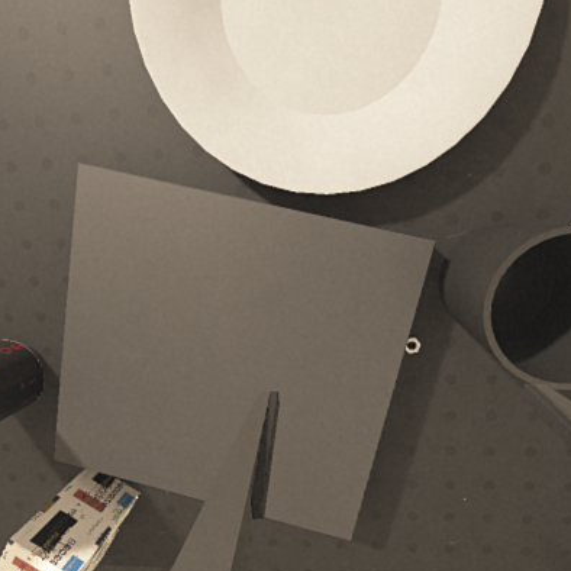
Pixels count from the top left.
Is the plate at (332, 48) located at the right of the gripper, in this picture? No
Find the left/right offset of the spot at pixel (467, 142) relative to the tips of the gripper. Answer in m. Right by 0.069 meters
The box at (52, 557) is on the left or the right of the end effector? Left
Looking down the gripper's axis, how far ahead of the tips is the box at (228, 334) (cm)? 12.1 centimeters
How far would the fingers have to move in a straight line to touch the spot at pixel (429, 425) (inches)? 6.9 inches
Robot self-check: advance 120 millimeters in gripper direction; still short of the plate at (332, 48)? Yes
